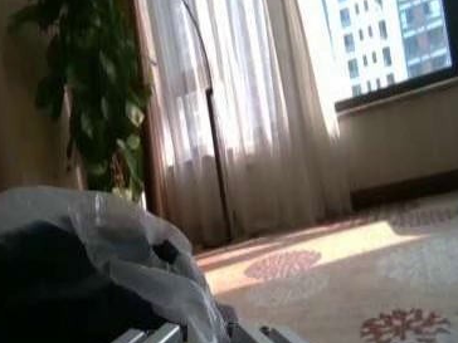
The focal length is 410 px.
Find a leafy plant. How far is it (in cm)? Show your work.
Pixel: (72, 6)
Edges: (39, 84), (137, 50)
Size in the image = √((137 - 39)² + (84 - 50)²) = 104 px
Actual size ≈ 59.8 cm
Distance = focal length · actual size / size in the image = 410 · 59.8 / 104 = 235.8 cm
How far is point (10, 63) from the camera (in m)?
2.490
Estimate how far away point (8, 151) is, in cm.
247.3
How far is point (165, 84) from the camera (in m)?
3.022
